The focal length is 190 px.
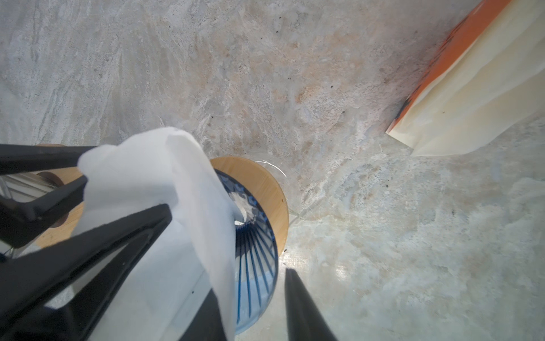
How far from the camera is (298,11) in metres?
0.245

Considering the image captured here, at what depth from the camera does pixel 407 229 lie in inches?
9.54

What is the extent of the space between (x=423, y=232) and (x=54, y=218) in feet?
1.175

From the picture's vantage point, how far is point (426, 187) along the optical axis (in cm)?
23.4

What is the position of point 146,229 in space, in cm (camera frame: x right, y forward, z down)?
(-5.7, 9.9, 2.9)

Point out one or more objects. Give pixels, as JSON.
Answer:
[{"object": "dripper", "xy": [256, 251]}, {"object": "filter", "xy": [147, 164]}]

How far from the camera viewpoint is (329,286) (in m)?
0.270

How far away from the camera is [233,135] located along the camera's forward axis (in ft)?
0.915

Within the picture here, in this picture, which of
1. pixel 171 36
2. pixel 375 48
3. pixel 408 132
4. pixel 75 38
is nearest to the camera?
pixel 408 132

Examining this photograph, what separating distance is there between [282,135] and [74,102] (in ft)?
1.200

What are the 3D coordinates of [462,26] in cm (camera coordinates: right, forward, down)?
(19.8, 18.5, -12.9)

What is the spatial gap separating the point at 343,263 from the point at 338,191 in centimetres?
9.5

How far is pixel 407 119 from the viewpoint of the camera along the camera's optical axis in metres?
0.196

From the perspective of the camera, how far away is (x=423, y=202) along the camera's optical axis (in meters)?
0.236

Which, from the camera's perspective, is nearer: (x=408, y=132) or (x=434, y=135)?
(x=434, y=135)

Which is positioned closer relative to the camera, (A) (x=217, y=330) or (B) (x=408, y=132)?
(A) (x=217, y=330)

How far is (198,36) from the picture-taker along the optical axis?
0.276 metres

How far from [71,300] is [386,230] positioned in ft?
0.985
